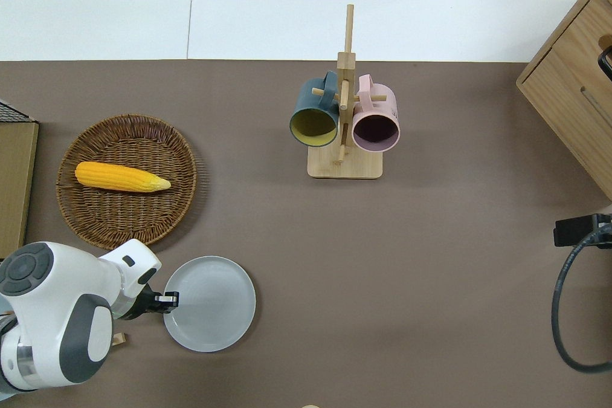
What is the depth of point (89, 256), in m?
0.561
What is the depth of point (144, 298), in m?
0.686
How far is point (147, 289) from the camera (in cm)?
70.0
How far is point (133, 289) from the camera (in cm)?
63.4
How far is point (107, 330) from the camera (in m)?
0.551
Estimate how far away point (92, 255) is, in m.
0.571
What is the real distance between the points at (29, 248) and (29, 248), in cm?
0.2
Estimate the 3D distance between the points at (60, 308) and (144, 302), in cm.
18.7
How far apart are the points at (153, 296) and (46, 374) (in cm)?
22.8
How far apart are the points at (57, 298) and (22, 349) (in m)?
0.067
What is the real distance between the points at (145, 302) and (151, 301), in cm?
1.8
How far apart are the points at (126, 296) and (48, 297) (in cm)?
13.7
